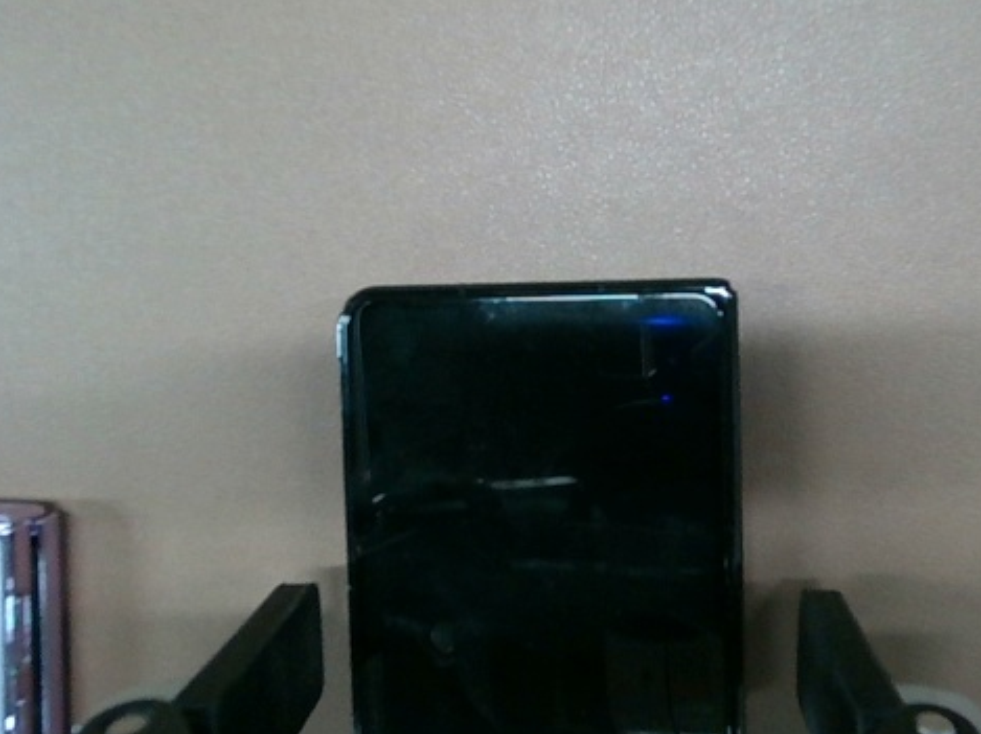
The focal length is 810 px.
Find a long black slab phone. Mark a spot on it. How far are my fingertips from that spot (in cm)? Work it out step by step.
Where the fingertips would meet: at (562, 606), depth: about 16.4 cm
Long black slab phone: at (540, 500), depth: about 13.5 cm
Forward = object depth - fingertip depth = 13.5 - 16.4 = -2.9 cm
Right of the fingertips: about -0.2 cm
Down from the fingertips: about -2.9 cm
Distance = sqrt(forward^2 + right^2 + down^2) = sqrt((-2.9)^2 + (-0.2)^2 + (-2.9)^2) = 4.1 cm
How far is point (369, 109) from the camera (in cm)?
15.0
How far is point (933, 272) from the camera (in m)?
0.14
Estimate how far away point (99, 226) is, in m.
0.15
